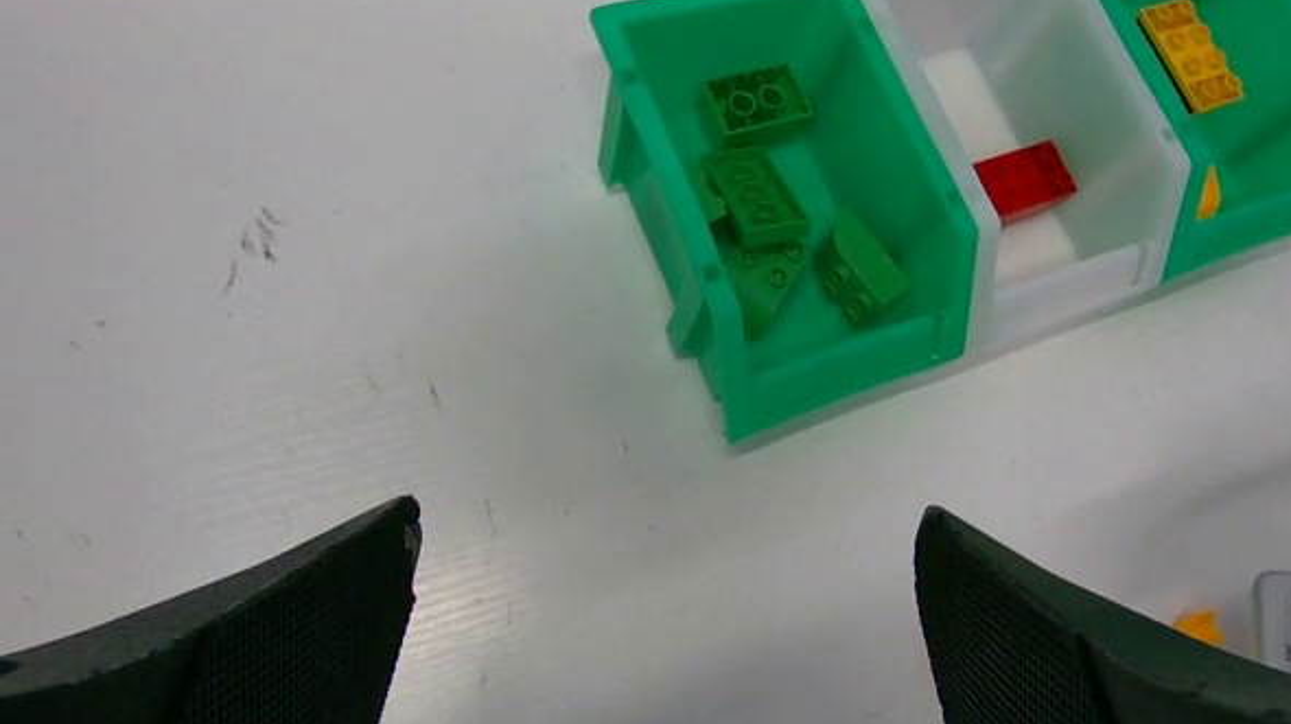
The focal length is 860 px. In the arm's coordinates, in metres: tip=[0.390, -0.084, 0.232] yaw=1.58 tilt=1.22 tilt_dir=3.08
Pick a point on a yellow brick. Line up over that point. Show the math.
Yellow brick: at (1198, 66)
Going straight down, the gripper lands at: (588, 627)
Gap right in the picture ≈ 0.293 m
Gap up in the picture ≈ 0.285 m
Picture right, in the arm's axes = (cos(yaw), sin(yaw)) = (cos(1.58), sin(1.58)) = (-0.009, 1.000)
Picture up, in the arm's axes = (-sin(yaw), cos(yaw)) = (-1.000, -0.009)
Move = gap right * picture right + gap up * picture up = 0.293 * (-0.009, 1.000) + 0.285 * (-1.000, -0.009) = (-0.288, 0.290) m
Target = tip + move = (0.390, -0.084) + (-0.288, 0.290) = (0.102, 0.206) m
Distance to move = sqrt((-0.288)^2 + 0.290^2) = 0.409 m
Already lined up (within 0.02 m)? 0.409 >= 0.02, so no
